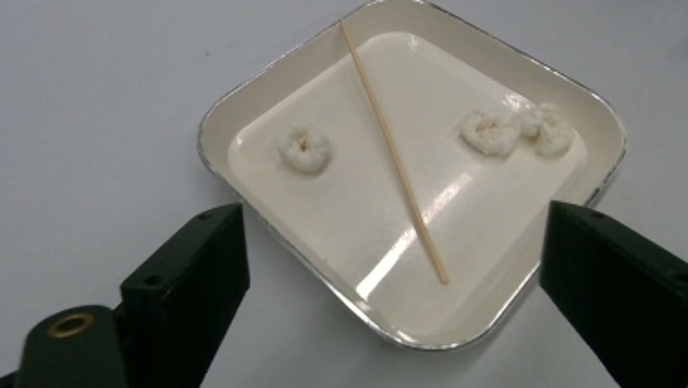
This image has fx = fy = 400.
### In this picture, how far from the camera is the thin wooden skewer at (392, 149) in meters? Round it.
0.19 m

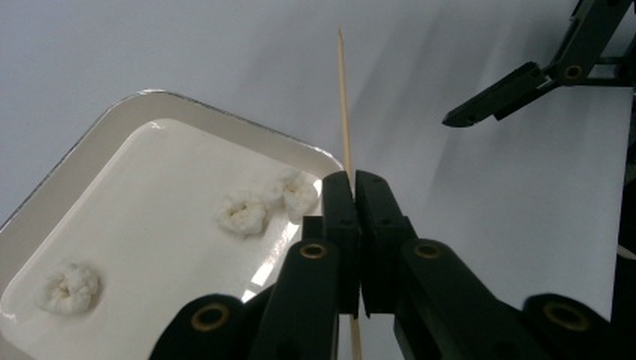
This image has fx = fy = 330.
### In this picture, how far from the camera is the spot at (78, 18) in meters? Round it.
0.24 m

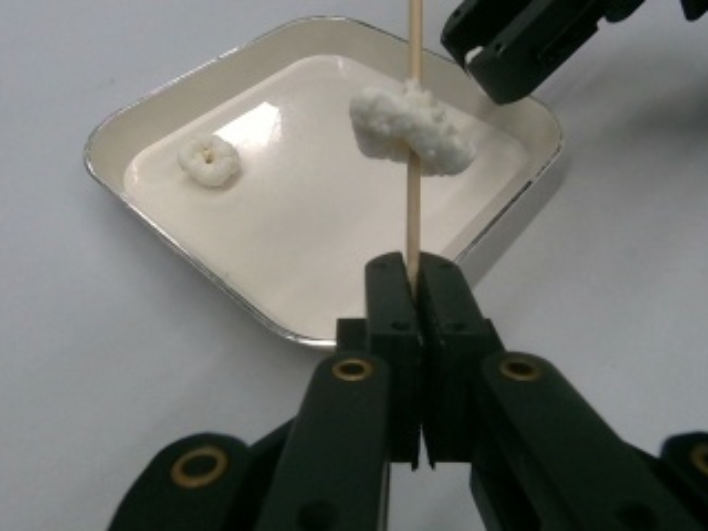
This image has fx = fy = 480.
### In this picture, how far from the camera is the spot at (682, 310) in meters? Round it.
0.16 m

